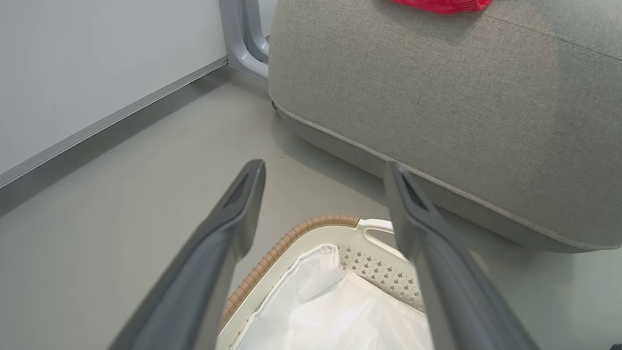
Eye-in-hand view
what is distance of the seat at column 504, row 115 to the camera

11.6 inches.

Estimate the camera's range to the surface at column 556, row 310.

15.2 inches.

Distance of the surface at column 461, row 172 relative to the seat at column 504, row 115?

3.4 inches.

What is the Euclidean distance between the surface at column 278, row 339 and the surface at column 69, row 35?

17.9 inches.

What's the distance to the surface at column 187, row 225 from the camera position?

17.1 inches.

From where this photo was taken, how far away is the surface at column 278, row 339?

12.0 inches.

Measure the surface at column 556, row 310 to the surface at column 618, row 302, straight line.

4.1 inches.

